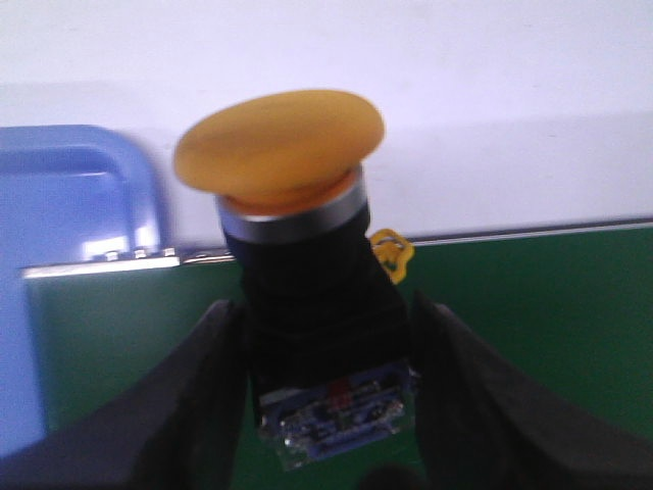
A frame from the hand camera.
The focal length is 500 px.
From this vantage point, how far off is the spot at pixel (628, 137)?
around 34.8 centimetres

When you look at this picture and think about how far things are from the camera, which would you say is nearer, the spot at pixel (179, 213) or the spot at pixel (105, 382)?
the spot at pixel (105, 382)

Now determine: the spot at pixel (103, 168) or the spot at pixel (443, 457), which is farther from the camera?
the spot at pixel (103, 168)

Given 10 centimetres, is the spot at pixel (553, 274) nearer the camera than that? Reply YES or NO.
NO

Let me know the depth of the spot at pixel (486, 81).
around 34.1 centimetres

